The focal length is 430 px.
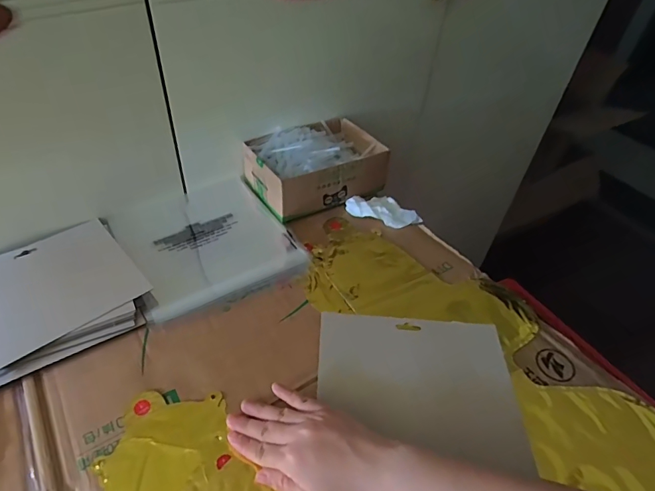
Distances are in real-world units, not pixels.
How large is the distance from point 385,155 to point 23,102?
549mm

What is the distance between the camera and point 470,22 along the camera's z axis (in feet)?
3.590

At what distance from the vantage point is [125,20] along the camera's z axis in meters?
0.656

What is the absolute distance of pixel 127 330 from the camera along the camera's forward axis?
45.4cm

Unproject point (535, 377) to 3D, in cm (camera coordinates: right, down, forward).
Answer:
(21.3, 13.6, 46.4)

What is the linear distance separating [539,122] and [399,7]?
56.4 cm

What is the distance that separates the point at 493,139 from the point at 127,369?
45.40 inches

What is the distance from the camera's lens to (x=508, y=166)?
1266 millimetres

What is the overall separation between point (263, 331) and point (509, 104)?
1.010 meters

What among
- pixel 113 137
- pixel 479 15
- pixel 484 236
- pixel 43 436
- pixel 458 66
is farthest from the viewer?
pixel 484 236

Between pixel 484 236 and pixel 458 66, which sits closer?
pixel 458 66

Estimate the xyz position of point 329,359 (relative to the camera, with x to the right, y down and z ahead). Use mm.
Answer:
(1, 119, 450)

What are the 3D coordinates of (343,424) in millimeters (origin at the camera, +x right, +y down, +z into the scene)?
(12, 152, 363)

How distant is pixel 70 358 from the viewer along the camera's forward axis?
0.428m

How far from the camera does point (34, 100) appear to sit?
61.7cm

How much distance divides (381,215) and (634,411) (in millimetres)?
346

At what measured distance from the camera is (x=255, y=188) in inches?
25.17

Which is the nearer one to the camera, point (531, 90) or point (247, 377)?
point (247, 377)

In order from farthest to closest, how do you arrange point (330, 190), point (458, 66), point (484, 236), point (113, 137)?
point (484, 236) → point (458, 66) → point (113, 137) → point (330, 190)

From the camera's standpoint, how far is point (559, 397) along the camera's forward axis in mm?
452

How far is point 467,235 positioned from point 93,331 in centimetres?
119.1

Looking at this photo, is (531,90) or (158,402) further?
(531,90)

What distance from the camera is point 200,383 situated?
16.54 inches
